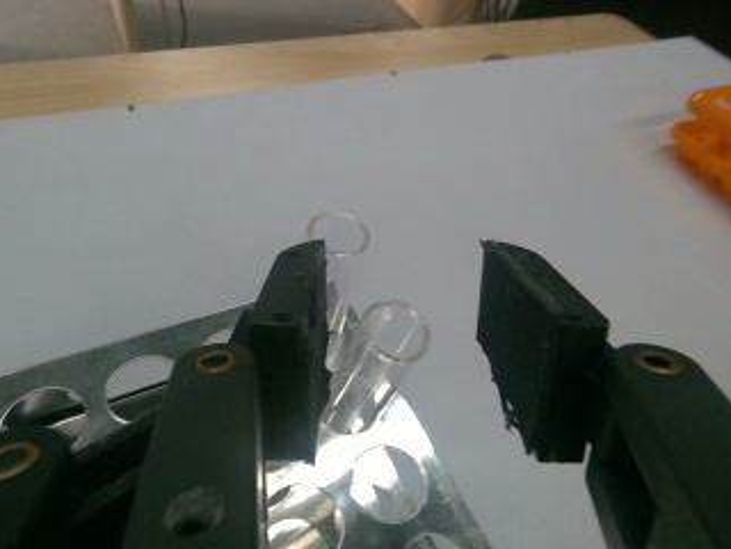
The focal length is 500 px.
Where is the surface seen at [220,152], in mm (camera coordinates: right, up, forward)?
(-88, 74, 297)

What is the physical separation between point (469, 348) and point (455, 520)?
12.6cm

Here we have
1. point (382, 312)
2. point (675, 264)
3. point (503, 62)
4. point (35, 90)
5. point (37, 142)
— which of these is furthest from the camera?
point (503, 62)

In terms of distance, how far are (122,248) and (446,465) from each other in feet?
0.593

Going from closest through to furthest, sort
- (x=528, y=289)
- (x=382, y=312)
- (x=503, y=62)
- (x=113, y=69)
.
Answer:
(x=528, y=289), (x=382, y=312), (x=113, y=69), (x=503, y=62)

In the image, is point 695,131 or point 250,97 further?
point 695,131

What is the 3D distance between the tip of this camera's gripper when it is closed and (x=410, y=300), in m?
0.139

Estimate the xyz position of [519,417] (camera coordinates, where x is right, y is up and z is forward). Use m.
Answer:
(0.027, -0.025, 0.087)

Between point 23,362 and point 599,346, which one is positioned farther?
point 23,362

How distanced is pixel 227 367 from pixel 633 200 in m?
0.347

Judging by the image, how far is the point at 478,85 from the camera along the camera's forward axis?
40.7cm

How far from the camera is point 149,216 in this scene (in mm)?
255

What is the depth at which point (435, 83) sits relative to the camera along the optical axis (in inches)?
15.61

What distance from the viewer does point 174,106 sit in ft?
1.044

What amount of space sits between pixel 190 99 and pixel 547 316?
1.024 feet

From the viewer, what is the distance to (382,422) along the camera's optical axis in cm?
13.0

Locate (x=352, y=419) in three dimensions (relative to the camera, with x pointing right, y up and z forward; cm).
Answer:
(-0.3, -3.8, 12.9)

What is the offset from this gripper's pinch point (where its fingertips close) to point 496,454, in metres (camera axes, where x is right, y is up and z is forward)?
(0.047, -0.068, 0.095)

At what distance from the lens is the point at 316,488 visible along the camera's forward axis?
0.117m

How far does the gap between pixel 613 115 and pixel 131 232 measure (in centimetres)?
38.2

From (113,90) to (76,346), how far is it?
0.746 feet

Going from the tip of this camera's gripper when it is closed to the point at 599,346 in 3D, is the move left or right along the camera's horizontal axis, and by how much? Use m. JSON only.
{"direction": "right", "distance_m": 0.028}

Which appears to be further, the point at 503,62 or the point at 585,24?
the point at 585,24

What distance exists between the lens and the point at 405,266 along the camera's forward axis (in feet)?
0.869

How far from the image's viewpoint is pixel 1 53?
57.93 inches

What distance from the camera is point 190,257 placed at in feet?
0.797

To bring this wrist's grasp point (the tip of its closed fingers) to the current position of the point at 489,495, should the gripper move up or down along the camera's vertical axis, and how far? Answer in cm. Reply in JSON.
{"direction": "down", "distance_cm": 8.1}
